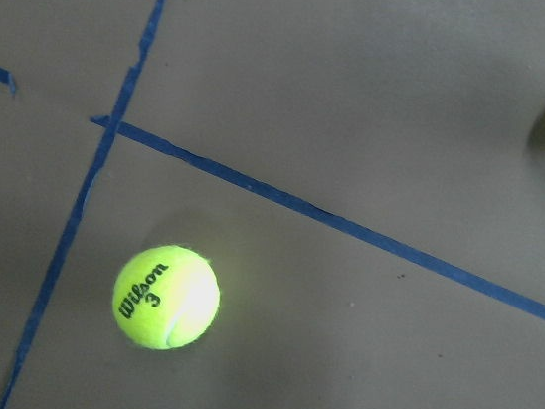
width of the tennis ball located at [165, 300] (cm)? 6.6 centimeters
